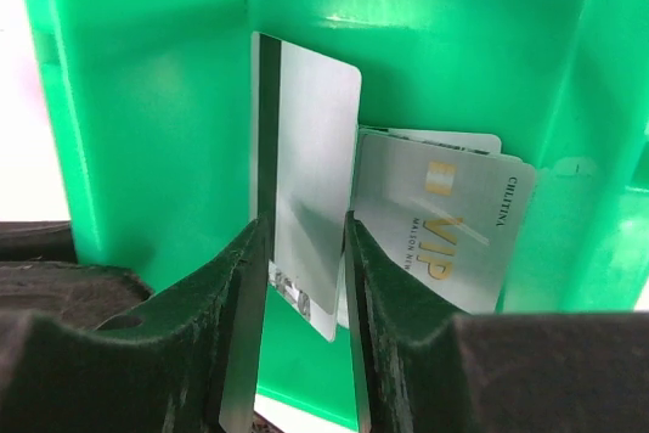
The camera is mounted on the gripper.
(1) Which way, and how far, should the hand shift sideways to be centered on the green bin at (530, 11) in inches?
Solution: 2.5 inches to the right
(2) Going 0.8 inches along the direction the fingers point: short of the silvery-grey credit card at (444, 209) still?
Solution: no
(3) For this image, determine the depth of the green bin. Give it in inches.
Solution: about 5.1 inches
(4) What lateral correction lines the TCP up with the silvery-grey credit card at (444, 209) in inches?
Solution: 1.8 inches to the right
